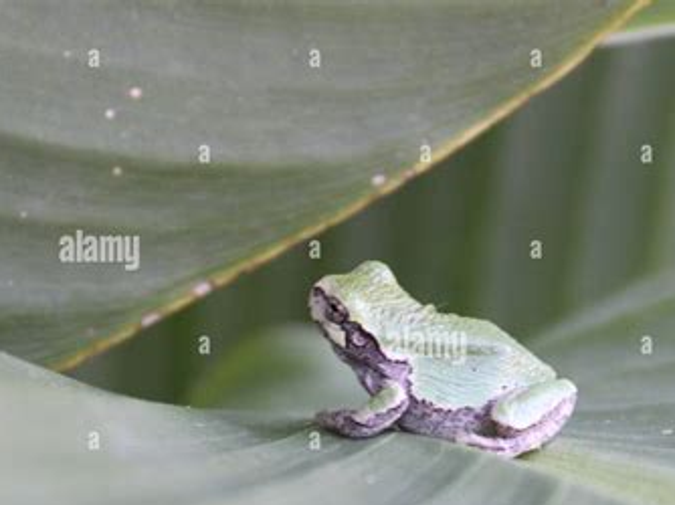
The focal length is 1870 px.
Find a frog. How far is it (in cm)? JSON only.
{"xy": [435, 368], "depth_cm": 20.1}
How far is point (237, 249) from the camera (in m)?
0.19
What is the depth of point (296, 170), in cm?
19.2
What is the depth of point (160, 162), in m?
0.19
